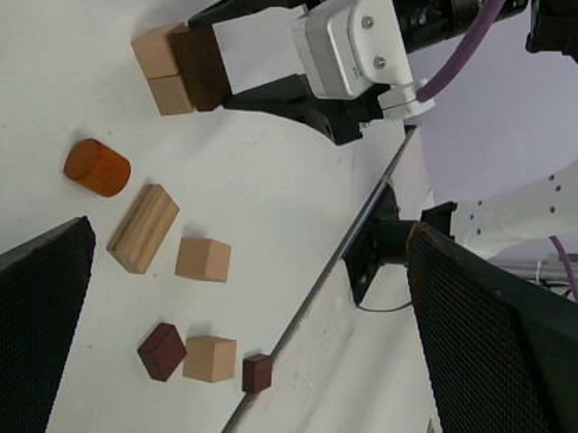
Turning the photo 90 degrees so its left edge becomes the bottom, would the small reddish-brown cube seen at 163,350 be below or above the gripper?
below
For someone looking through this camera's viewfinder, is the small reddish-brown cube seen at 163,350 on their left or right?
left
